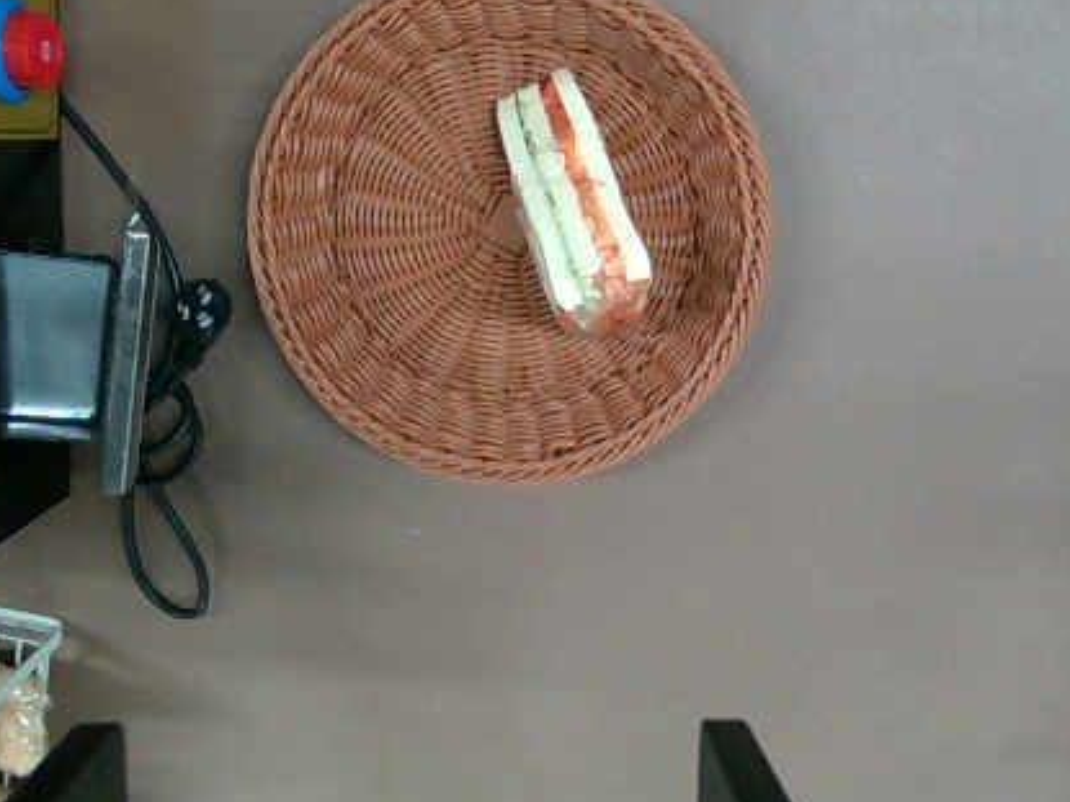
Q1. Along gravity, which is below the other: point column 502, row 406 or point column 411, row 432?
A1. It's point column 502, row 406.

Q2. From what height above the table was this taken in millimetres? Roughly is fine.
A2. It's 605 mm up.

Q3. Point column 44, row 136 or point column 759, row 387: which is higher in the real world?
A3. It's point column 44, row 136.

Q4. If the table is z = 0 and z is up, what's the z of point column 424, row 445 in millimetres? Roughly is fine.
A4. Its height is 47 mm.

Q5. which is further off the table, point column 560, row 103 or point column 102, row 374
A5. It's point column 102, row 374.

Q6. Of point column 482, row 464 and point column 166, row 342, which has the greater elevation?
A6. It's point column 482, row 464.

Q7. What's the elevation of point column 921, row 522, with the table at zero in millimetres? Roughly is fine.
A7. It's 0 mm up.

